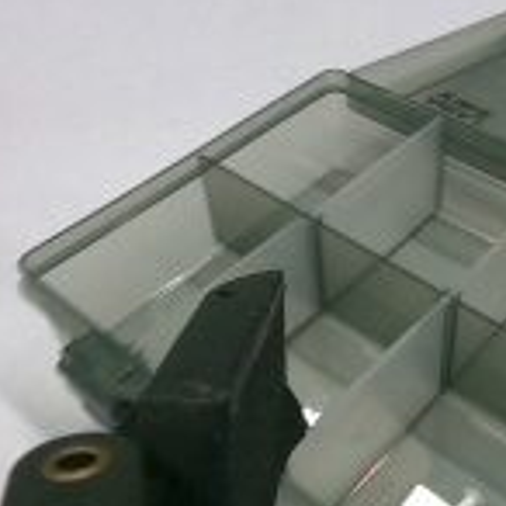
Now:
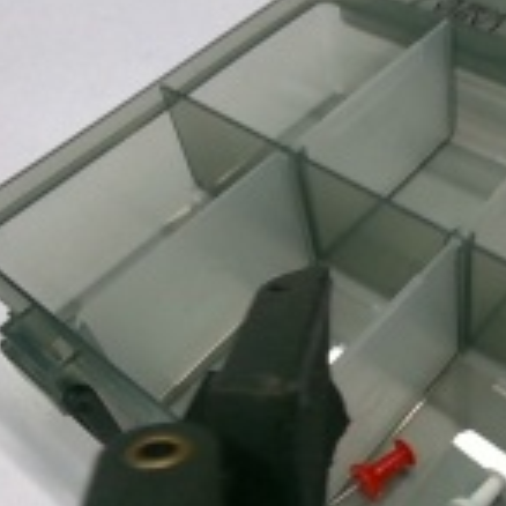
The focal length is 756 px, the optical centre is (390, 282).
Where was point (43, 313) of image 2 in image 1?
[101, 339]
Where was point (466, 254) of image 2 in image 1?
[453, 310]
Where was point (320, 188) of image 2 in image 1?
[330, 249]
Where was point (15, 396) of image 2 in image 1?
[54, 412]
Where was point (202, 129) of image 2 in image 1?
[229, 193]
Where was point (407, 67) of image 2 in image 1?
[406, 153]
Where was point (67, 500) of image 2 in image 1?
hidden
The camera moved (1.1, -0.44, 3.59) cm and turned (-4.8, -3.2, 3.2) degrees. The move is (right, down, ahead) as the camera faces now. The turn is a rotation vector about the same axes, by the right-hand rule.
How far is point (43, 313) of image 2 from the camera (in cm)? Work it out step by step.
Same point in image 1: (101, 339)
Lens distortion: small
Without the rotation = (101, 339) rotated by (4.8, 3.2, -3.2) degrees = (151, 290)
Disparity in x = 151 - 43 = 108 px
Pixels from centre = 151 - 390 = -239 px
Depth = (focal length * move right - pixels from centre * move ahead) / disparity = (756 * 1.1 - (-239) * 3.59) / 108 = (831.6 - (-858.01)) / 108 = 1689.61 / 108 = 15.6 cm
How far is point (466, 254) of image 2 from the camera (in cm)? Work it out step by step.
Same point in image 1: (453, 310)
Lens distortion: small
Without the rotation = (453, 310) rotated by (4.8, 3.2, -3.2) degrees = (496, 242)
Disparity in x = 496 - 466 = 30 px
Pixels from centre = 496 - 390 = 106 px
Depth = (focal length * move right - pixels from centre * move ahead) / disparity = (756 * 1.1 - 106 * 3.59) / 30 = (831.6 - 380.54) / 30 = 451.06 / 30 = 15.0 cm
